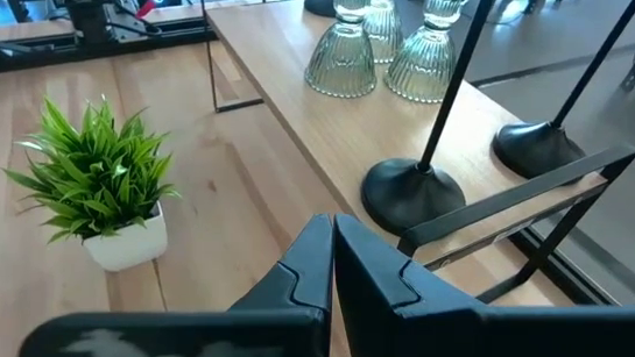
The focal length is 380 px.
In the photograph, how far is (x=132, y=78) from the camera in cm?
59.2

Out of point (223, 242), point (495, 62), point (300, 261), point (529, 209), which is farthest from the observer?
point (495, 62)

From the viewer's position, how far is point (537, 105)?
225.6 cm

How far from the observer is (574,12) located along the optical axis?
3.378 m

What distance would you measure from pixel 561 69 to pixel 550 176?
2901mm

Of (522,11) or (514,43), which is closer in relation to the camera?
(514,43)

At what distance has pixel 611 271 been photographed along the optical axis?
1.455m

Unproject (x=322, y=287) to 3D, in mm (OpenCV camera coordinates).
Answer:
(1, 19, 66)

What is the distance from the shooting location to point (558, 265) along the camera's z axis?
390 millimetres

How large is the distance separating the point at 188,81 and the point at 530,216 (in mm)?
523

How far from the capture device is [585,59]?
108.00 inches

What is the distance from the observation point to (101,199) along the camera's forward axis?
10.99 inches

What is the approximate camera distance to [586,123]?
7.063ft

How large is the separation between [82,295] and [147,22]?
523 millimetres

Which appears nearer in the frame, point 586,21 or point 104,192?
point 104,192

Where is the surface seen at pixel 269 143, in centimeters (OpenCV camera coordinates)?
(-6.5, -4.7, 50.9)

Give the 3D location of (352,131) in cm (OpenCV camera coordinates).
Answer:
(2.8, -3.8, 30.6)

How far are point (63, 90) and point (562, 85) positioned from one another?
275.4 centimetres

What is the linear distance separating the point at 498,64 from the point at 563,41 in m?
0.786

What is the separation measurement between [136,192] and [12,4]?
286.1 centimetres

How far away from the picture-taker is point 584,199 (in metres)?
0.287

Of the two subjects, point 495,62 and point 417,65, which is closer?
point 417,65

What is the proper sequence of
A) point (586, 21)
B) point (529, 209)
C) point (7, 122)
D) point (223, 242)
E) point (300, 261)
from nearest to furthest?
point (300, 261) < point (529, 209) < point (223, 242) < point (7, 122) < point (586, 21)
